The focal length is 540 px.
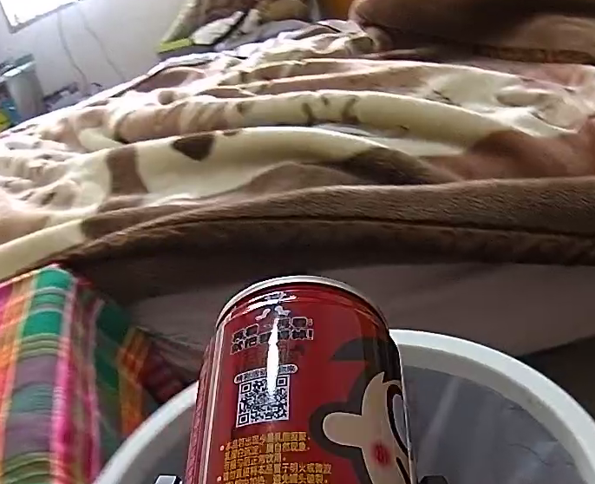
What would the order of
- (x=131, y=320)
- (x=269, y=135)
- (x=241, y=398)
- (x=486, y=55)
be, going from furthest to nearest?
(x=486, y=55) → (x=269, y=135) → (x=131, y=320) → (x=241, y=398)

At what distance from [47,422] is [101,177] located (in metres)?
0.587

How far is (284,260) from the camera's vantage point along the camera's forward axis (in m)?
0.506

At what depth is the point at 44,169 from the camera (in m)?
0.963

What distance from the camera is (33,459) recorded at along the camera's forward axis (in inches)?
9.90

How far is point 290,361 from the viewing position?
106 mm

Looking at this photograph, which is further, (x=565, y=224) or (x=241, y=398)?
(x=565, y=224)

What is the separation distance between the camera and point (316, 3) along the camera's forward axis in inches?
95.33

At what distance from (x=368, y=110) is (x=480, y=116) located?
0.469 feet

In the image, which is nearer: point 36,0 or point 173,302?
point 173,302

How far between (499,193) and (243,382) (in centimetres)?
46.5

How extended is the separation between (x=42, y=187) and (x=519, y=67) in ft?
2.775

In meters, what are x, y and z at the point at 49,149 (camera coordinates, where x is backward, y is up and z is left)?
(-1.124, 0.233, 0.558)

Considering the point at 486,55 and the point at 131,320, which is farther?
the point at 486,55

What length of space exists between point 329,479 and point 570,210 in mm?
503

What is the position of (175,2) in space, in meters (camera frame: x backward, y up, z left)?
(-2.402, 1.202, 0.576)

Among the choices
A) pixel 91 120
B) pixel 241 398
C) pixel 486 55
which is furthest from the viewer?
pixel 91 120

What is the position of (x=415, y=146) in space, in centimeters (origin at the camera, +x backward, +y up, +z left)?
(-63.1, 11.9, -13.9)

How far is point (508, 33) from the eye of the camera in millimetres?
914

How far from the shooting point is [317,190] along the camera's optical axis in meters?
0.520

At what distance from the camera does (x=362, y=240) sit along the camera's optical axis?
0.500m

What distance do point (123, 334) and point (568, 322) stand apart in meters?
0.494

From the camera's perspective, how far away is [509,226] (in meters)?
0.505
